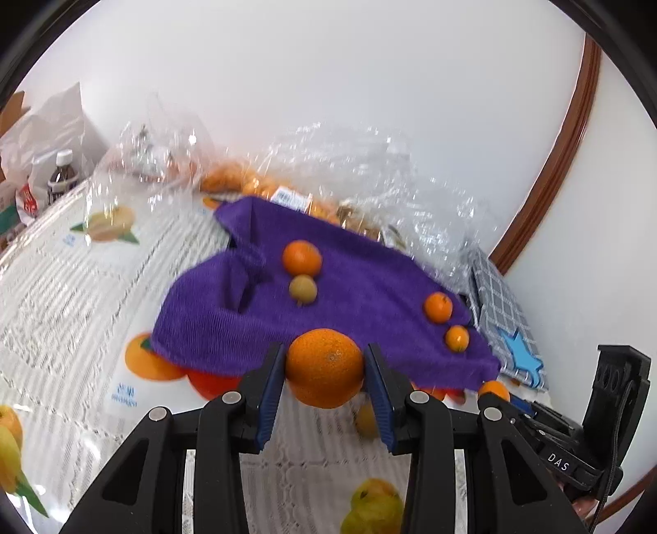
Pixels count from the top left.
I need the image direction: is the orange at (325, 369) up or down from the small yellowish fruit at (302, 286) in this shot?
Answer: Down.
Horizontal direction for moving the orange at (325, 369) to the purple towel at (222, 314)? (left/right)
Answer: Left.
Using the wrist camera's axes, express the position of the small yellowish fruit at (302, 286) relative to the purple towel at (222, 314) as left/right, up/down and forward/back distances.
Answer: 41 mm right, 16 mm up, 86 mm forward.
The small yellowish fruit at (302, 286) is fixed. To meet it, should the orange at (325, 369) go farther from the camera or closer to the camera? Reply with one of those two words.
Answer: Farther.
